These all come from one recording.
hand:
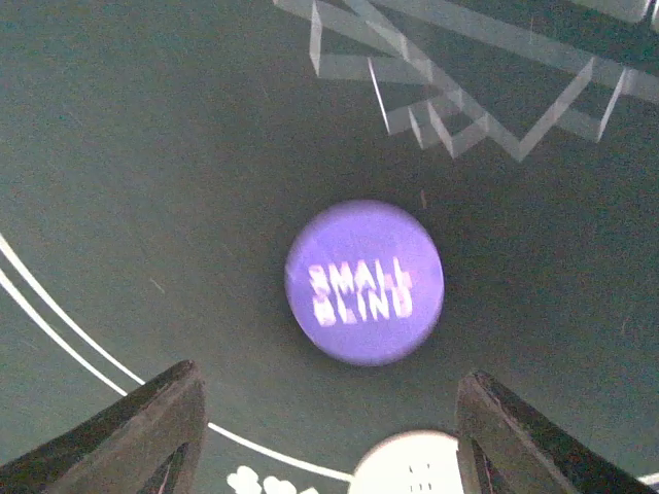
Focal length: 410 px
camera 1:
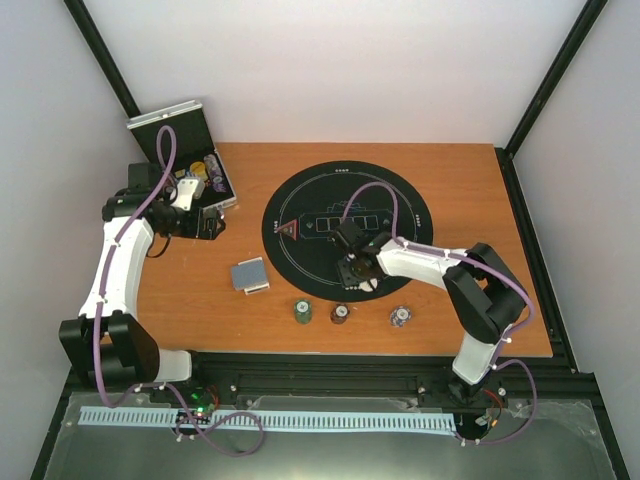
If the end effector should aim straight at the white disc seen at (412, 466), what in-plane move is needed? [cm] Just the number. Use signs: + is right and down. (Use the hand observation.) +2.5, +4.5
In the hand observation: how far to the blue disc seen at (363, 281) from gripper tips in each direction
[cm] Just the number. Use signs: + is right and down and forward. +0.8, -1.0, +3.3
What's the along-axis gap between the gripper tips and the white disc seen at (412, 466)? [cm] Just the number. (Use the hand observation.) 1.2
